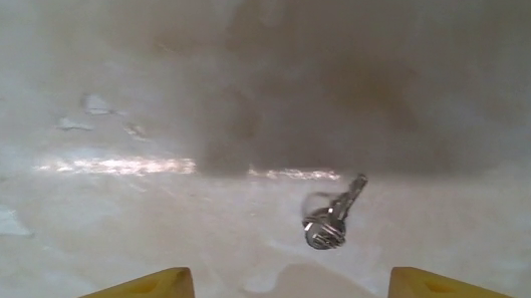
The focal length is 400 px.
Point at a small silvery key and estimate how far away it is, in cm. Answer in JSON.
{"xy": [331, 216], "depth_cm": 13.3}
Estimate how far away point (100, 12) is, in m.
0.11
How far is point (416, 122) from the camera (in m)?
0.12
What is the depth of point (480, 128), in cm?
12.3
